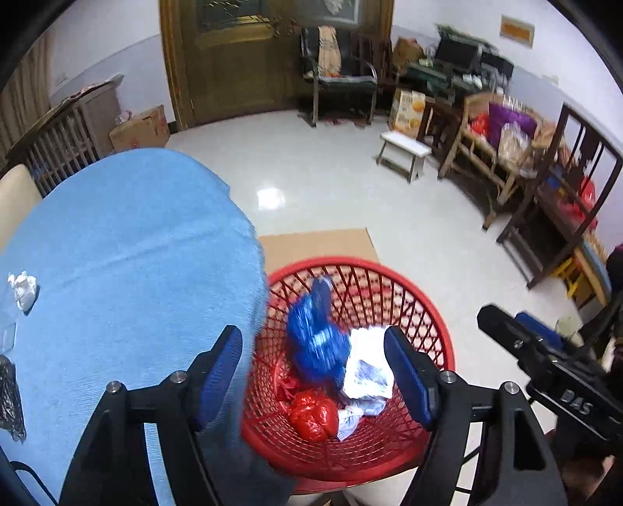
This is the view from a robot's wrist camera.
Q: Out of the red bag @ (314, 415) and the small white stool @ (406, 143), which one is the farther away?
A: small white stool
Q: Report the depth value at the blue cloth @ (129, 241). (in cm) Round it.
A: 23
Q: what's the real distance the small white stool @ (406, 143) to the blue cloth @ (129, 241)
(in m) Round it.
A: 1.54
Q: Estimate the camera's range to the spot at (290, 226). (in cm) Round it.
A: 112
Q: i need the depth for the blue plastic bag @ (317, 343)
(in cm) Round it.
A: 25
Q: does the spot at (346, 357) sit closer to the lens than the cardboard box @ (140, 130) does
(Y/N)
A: Y.
